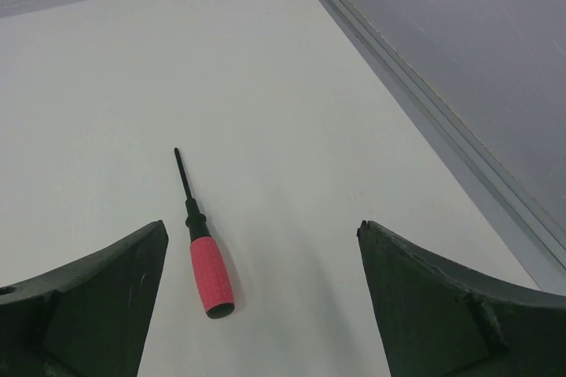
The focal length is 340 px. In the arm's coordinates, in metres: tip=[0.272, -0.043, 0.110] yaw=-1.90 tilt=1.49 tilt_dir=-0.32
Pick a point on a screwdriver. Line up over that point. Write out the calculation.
Screwdriver: pixel (204, 251)
Going straight down, the gripper lands at: (272, 297)
Error right in the picture ≈ -0.046 m
Error up in the picture ≈ 0.027 m
Picture right, in the arm's axes = (cos(yaw), sin(yaw)) = (cos(-1.90), sin(-1.90)) = (-0.323, -0.946)
Picture up, in the arm's axes = (-sin(yaw), cos(yaw)) = (0.946, -0.323)
Move = error right × picture right + error up × picture up = -0.046 × (-0.323, -0.946) + 0.027 × (0.946, -0.323) = (0.040, 0.035) m
Target = tip + move = (0.272, -0.043) + (0.040, 0.035) = (0.312, -0.008) m
Distance to move = √(0.040² + 0.035²) = 0.053 m
Lined up before the move (within 0.02 m)? 0.053 ≥ 0.02, so no
